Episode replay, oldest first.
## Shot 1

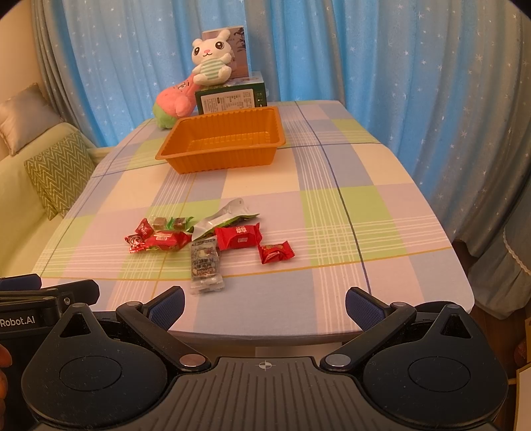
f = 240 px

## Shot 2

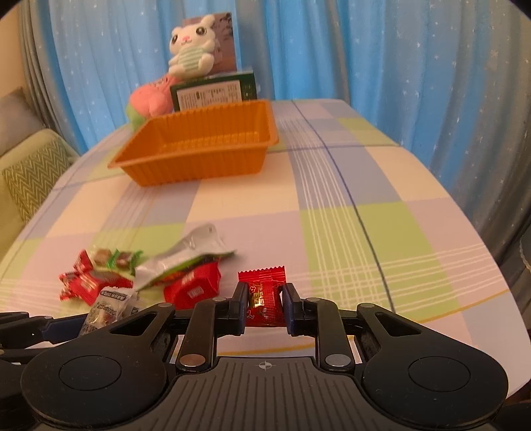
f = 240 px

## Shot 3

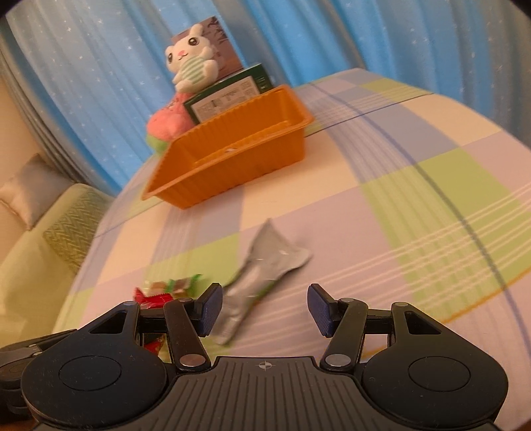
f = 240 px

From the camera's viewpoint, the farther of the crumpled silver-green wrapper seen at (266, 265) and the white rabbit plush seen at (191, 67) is the white rabbit plush.
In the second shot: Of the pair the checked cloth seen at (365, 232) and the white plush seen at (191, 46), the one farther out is the white plush.
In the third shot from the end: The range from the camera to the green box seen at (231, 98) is sixty-four centimetres.
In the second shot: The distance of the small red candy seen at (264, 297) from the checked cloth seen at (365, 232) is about eighteen centimetres.
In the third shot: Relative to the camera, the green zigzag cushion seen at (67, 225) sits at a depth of ninety-seven centimetres.
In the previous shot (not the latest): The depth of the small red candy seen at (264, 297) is fourteen centimetres.
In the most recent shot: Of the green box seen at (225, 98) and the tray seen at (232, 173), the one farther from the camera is the green box.
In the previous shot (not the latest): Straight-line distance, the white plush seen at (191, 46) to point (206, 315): sixty-three centimetres.
